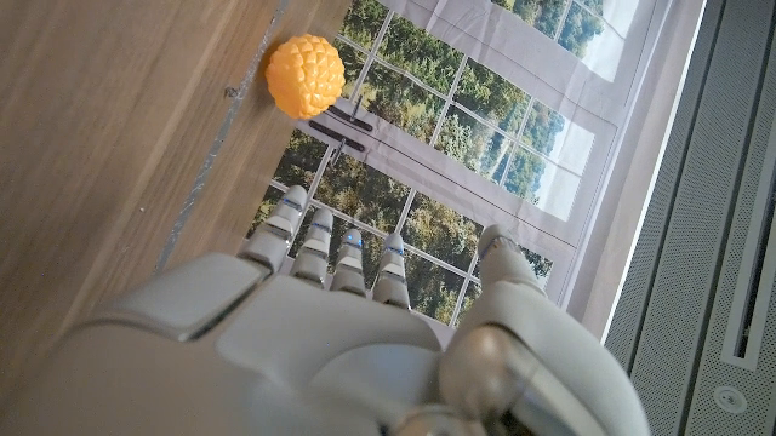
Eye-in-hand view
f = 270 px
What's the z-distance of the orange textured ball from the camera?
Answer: In this image, the depth of the orange textured ball is roughly 0.31 m.
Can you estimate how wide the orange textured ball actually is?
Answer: From the image, the width of the orange textured ball is estimated at 0.09 m.
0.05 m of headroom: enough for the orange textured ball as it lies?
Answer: No.
